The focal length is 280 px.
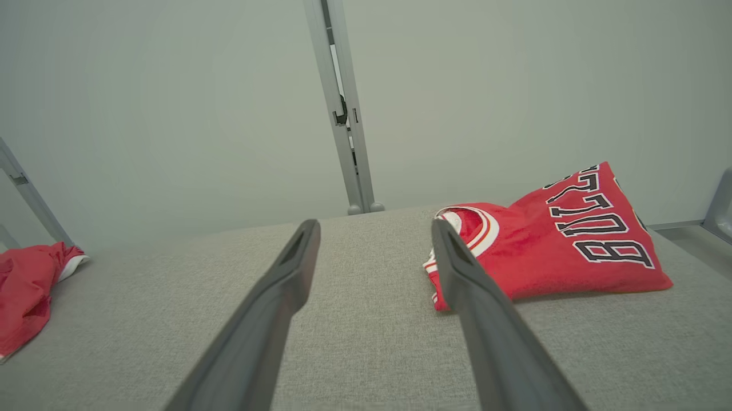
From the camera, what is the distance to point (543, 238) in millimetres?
286

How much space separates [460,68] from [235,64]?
19.90 inches

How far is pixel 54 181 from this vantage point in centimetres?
80.3

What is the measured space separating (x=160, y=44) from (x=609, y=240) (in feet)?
2.91

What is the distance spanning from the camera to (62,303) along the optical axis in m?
0.37

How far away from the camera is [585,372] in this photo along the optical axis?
19.6 cm

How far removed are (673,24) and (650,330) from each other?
2.354 ft

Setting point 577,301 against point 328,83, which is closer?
point 577,301

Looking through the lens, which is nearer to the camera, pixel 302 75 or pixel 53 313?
pixel 53 313

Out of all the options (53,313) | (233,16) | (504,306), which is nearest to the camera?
(504,306)

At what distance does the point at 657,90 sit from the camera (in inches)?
23.77

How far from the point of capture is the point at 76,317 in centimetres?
33.6

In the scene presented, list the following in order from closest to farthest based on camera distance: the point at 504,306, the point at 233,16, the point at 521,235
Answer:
1. the point at 504,306
2. the point at 521,235
3. the point at 233,16

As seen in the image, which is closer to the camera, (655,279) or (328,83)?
(655,279)

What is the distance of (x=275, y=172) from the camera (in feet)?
2.46

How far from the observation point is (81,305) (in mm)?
361

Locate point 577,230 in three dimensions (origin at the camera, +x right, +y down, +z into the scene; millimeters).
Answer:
(211, 26, 277)

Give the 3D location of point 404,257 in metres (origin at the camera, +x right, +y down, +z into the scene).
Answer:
(0.047, 0.064, 0.340)

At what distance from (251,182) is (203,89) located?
0.820 feet

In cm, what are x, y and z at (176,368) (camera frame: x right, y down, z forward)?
(-17.1, 14.9, 24.8)

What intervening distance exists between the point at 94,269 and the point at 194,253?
0.596ft

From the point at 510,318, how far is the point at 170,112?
2.813 feet

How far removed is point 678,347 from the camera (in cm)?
19.7
